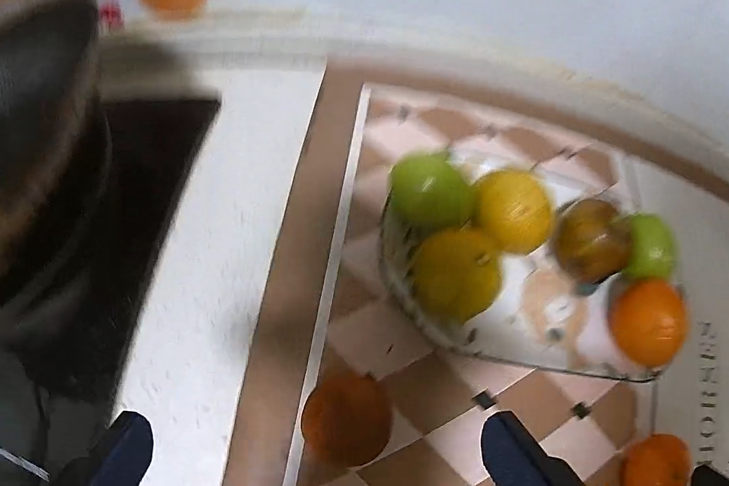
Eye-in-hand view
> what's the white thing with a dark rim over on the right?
a tray or shallow dish
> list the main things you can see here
fruit, a white tray, a checkered surface, dark gripper tips
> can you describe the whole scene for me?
several round fruits in green, yellow, brown and orange sit in and around a white tray on a brown and pink diamond-patterned surface. on the left there's a pale strip next to a blurry dark object. the tips of a dark gripper poke in along the bottom edge.
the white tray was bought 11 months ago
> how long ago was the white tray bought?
11 months ago
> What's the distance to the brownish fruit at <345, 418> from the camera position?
0.215 meters
